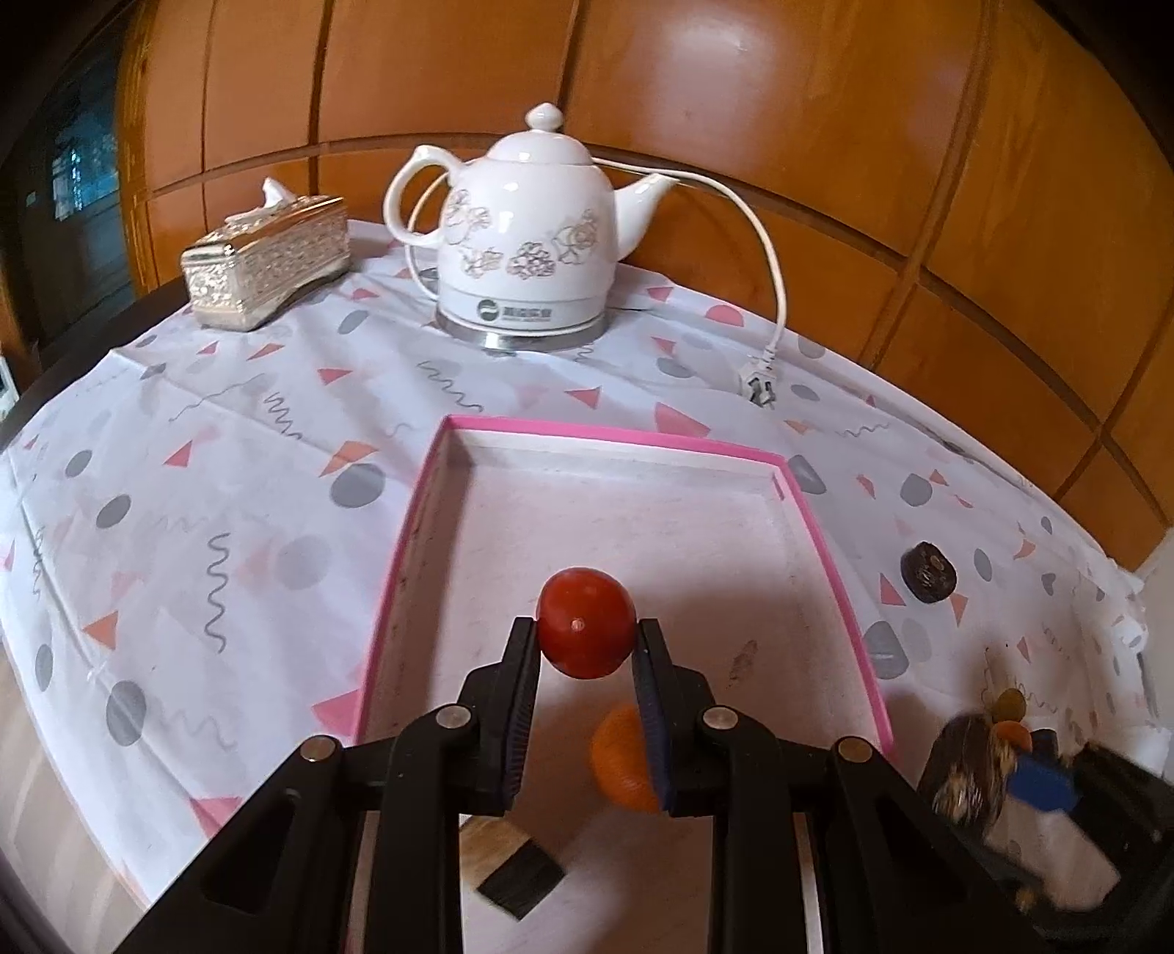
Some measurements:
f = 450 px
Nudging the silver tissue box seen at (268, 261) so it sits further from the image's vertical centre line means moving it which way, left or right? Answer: left
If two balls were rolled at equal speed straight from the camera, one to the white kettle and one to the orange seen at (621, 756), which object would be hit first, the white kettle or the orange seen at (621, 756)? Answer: the orange
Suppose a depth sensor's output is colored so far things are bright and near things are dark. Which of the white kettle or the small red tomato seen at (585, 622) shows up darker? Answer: the small red tomato
